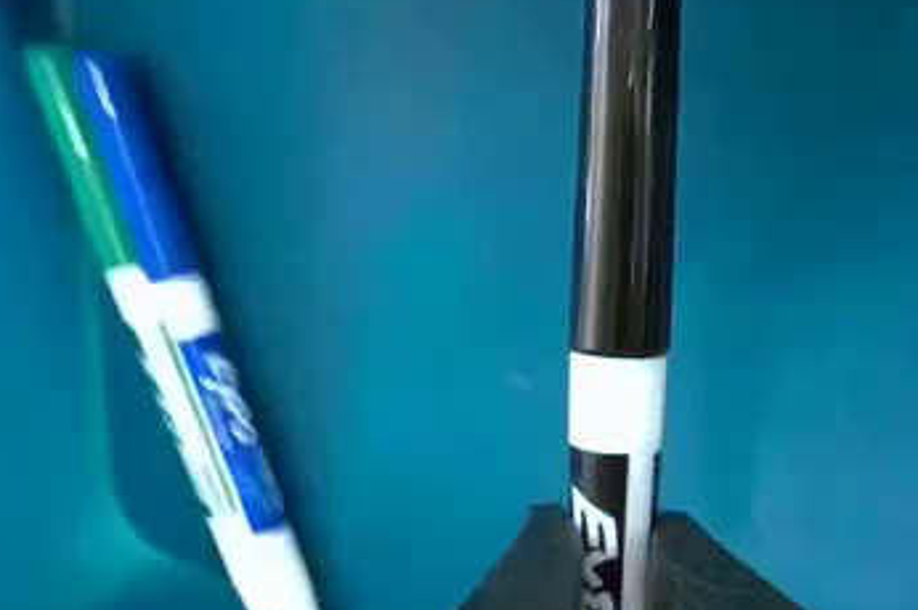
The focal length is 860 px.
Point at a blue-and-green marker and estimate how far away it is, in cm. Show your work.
Pixel: (181, 359)
Opposite edges: (139, 354), (222, 325)
Size in the image = √((222 - 139)² + (354 - 325)²) = 88 px
True size ≈ 1.9 cm
Distance from the camera = focal length · true size / size in the image = 860 · 1.9 / 88 = 18.6 cm
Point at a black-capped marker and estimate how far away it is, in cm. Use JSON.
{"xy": [616, 216], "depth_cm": 9.1}
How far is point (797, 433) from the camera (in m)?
0.151
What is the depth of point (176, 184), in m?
0.179
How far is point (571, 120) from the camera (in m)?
0.145
